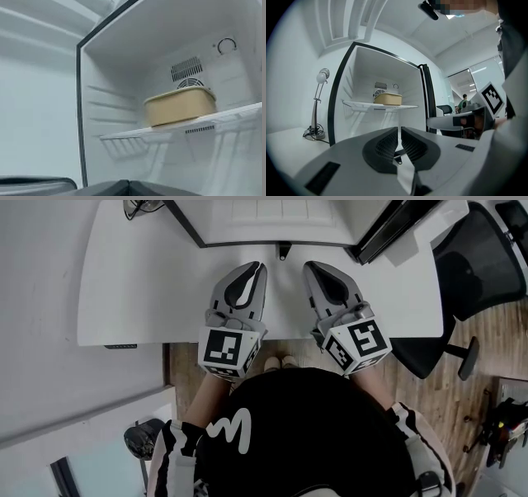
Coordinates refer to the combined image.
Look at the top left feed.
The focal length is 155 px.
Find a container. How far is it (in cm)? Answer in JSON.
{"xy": [180, 106], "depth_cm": 23.0}
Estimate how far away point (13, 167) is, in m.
0.61
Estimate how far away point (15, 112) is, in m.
0.69
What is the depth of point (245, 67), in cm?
31.5
